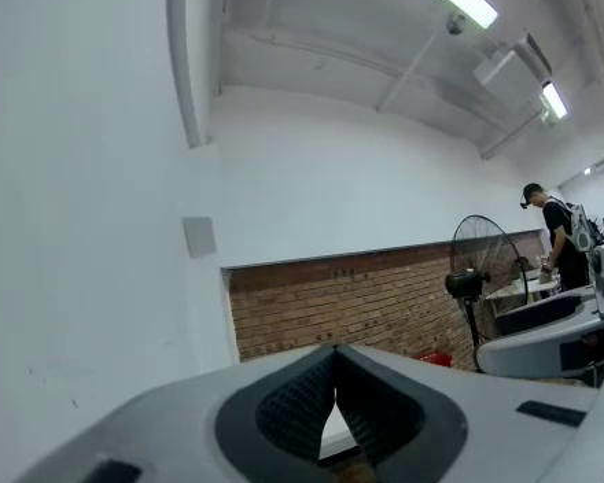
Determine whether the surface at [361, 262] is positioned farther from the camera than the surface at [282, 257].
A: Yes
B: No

A

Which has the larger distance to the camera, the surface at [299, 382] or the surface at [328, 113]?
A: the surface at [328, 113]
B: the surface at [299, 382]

A

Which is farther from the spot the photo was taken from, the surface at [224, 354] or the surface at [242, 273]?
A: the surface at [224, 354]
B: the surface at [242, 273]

B

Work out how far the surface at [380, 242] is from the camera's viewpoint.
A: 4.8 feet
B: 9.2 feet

A

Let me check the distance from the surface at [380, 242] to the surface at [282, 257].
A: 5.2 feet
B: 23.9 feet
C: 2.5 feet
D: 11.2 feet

C

